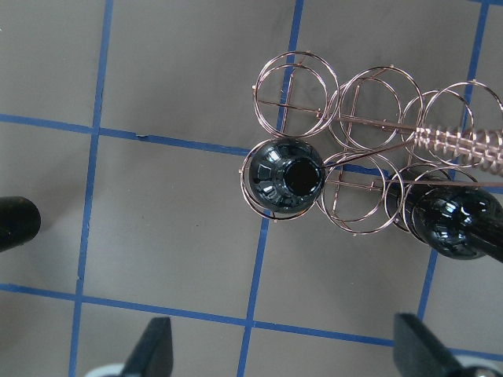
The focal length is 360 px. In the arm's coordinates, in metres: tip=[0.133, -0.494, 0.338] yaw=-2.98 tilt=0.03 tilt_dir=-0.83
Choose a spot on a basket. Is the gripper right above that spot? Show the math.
Basket: pixel (357, 110)
Spot straight below the gripper: (267, 215)
Error right in the picture ~ 0.122 m
Error up in the picture ~ 0.139 m
Picture right, in the arm's axes = (cos(yaw), sin(yaw)) = (cos(-2.98), sin(-2.98)) = (-0.987, -0.161)
Picture up, in the arm's axes = (-sin(yaw), cos(yaw)) = (0.161, -0.987)
Move = error right * picture right + error up * picture up = 0.122 * (-0.987, -0.161) + 0.139 * (0.161, -0.987) = (-0.098, -0.157) m
Target = tip + move = (0.133, -0.494) + (-0.098, -0.157) = (0.035, -0.651) m
Length of the move = sqrt((-0.098)**2 + (-0.157)**2) = 0.185 m
Lined up (within 0.02 m)? 0.185 >= 0.02, so no
